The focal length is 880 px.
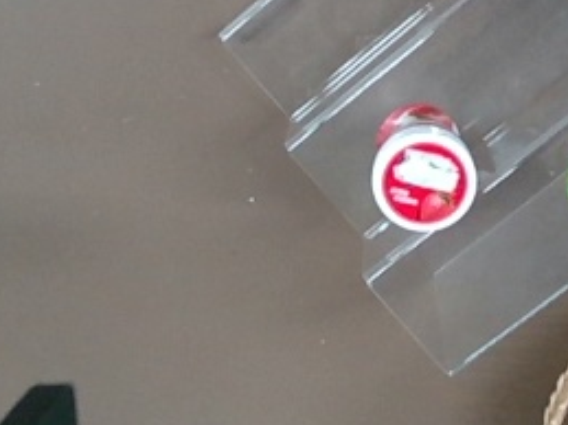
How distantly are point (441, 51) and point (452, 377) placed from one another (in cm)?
24.1

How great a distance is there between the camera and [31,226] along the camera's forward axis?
0.643m

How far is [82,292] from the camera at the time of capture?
65.6 cm

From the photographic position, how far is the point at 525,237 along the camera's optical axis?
0.535 m

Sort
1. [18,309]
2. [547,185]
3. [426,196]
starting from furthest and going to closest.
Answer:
[18,309], [547,185], [426,196]

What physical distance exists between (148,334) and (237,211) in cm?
11.5

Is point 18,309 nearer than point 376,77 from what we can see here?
No

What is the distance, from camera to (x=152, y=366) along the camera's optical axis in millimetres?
669

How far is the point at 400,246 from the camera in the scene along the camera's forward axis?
0.520 metres

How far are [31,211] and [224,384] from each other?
0.609 ft

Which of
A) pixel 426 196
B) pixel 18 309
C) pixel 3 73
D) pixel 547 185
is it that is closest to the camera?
pixel 426 196

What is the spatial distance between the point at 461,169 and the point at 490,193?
0.176m

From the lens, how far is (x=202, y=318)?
0.654 metres

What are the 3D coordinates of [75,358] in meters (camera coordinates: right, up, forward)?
(-0.149, -0.103, 0.678)

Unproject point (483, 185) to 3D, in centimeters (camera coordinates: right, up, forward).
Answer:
(12.6, 1.7, 54.5)

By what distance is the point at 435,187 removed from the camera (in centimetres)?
40.4

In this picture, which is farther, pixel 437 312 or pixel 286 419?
pixel 286 419

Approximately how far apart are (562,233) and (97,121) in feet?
1.046

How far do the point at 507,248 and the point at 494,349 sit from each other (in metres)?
0.122

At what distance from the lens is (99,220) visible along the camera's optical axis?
636mm

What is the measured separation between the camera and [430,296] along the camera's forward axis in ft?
1.840

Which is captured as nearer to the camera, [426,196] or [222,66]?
[426,196]

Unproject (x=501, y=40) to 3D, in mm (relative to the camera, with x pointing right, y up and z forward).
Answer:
(145, 115, 565)
